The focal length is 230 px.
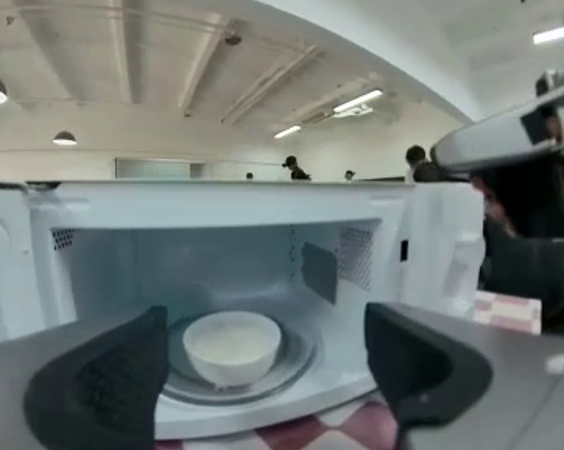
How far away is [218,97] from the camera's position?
5.200 m

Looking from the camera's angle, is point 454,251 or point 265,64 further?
point 265,64

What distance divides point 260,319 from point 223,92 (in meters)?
5.924

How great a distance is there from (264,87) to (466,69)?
3.893 m

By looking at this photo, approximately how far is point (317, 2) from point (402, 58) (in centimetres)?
107.9

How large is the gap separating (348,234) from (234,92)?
230.18 inches

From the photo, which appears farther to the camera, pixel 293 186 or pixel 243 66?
pixel 243 66

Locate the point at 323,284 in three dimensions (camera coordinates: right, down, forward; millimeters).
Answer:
(61, 88, 348)

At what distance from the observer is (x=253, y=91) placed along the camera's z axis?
188.36 inches

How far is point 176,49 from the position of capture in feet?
10.786

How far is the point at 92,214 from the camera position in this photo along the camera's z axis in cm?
13.5

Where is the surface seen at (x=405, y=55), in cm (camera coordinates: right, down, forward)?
(126.9, -163.2, 183.3)

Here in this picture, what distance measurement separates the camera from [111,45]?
9.013 feet

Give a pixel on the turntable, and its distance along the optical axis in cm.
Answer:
(296, 369), 26.9 cm

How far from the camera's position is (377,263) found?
0.235 metres

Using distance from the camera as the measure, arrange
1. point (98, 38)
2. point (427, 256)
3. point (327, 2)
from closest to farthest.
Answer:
point (427, 256)
point (327, 2)
point (98, 38)

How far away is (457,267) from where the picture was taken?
0.231 meters

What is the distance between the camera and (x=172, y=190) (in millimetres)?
153
